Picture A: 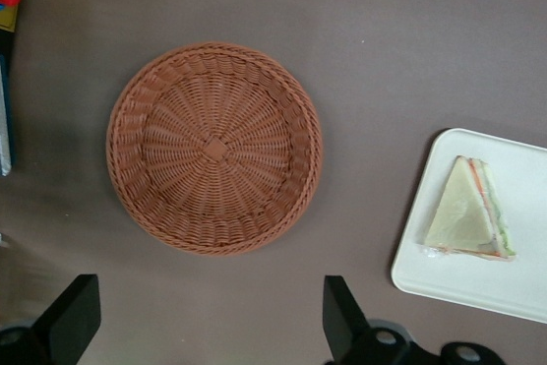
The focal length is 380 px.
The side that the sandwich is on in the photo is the right.
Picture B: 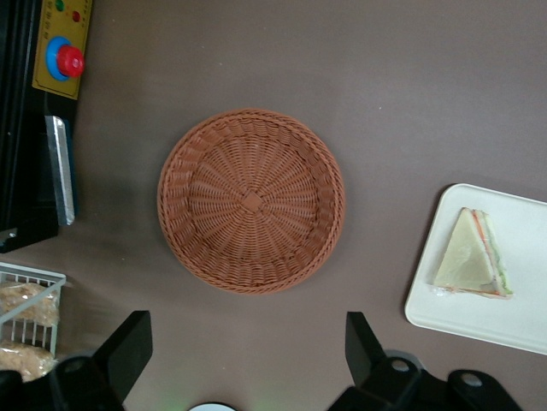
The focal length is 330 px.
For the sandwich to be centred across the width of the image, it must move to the left.
